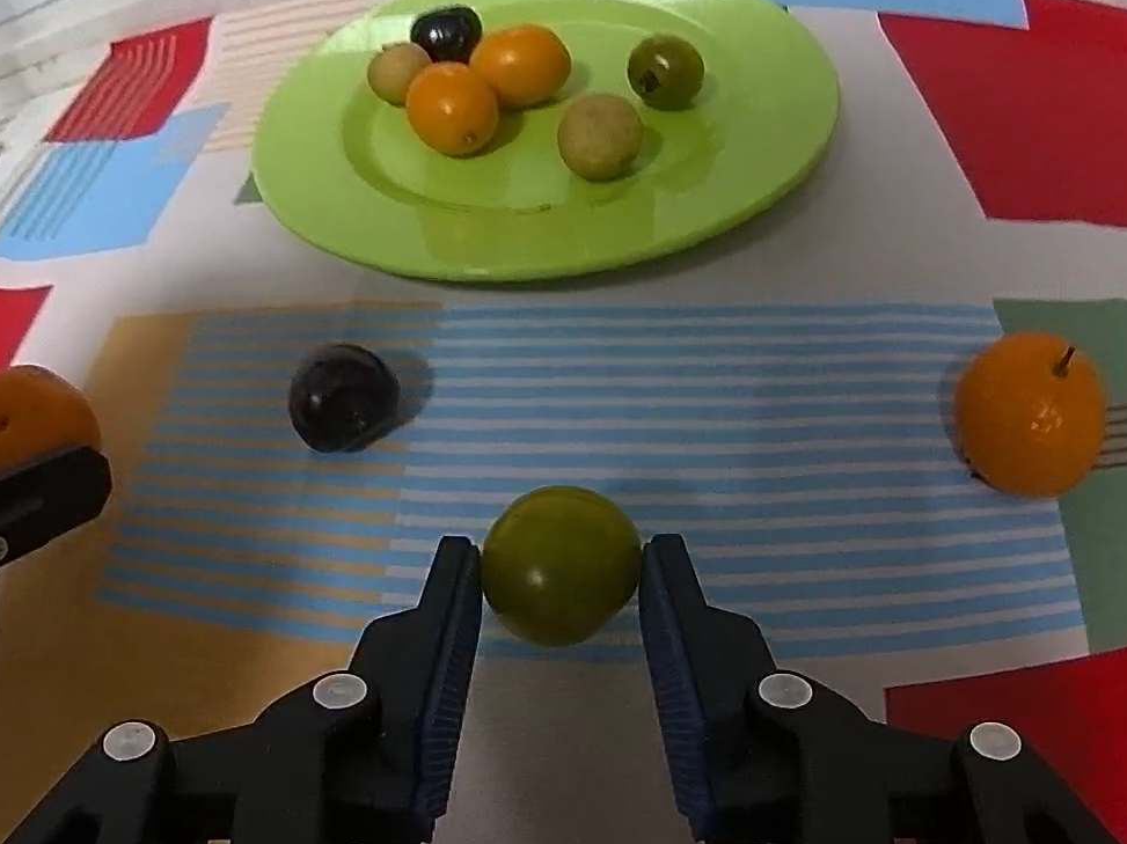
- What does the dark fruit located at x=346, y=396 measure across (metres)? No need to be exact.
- About 0.03 metres, judging by the image.
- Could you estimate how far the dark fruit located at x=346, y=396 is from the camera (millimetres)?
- Close to 167 millimetres.
